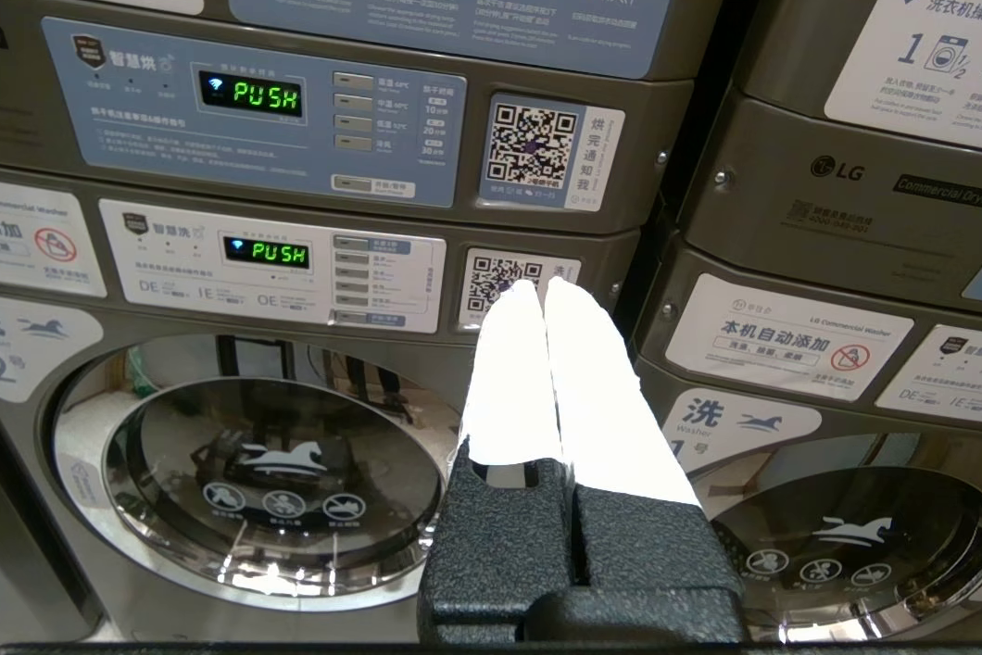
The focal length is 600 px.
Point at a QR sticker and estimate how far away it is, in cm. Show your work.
Position in the image: (533, 132)
Edges: (491, 140), (571, 151)
Span in pixels = √((571 − 491)² + (151 − 140)²) = 81 px
Actual span ≈ 6.2 cm
Distance from the camera = focal length × actual span ÷ span in pixels = 600 × 6.2 ÷ 81 = 45.9 cm
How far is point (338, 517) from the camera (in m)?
0.786
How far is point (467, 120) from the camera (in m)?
0.440
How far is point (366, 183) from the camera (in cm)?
46.8
